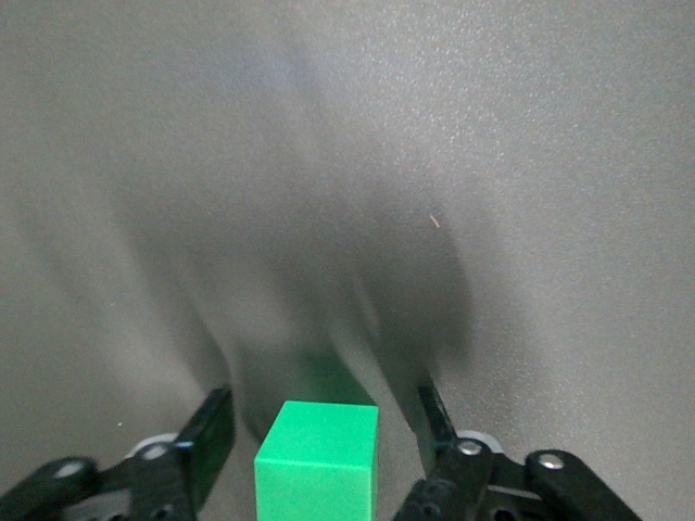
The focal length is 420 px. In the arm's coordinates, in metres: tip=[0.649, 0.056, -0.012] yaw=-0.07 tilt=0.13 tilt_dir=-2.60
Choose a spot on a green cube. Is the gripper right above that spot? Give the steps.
Green cube: at (317, 461)
Spot straight below the gripper: (324, 424)
Gap right in the picture ≈ 0.005 m
Gap up in the picture ≈ 0.012 m (measured in the arm's xy plane; from this camera angle, the point appears below the landing spot)
Picture right, in the arm's axes = (cos(yaw), sin(yaw)) = (cos(-0.07), sin(-0.07)) = (0.998, -0.070)
Picture up, in the arm's axes = (-sin(yaw), cos(yaw)) = (0.070, 0.998)
Move = gap right × picture right + gap up × picture up = 0.005 × (0.998, -0.070) + 0.012 × (0.070, 0.998) = (0.006, 0.012) m
New position = tip + move = (0.649, 0.056) + (0.006, 0.012) = (0.655, 0.068) m
Length of the move = √(0.006² + 0.012²) = 0.013 m
Lined up (within 0.02 m)? 0.013 < 0.02, so yes
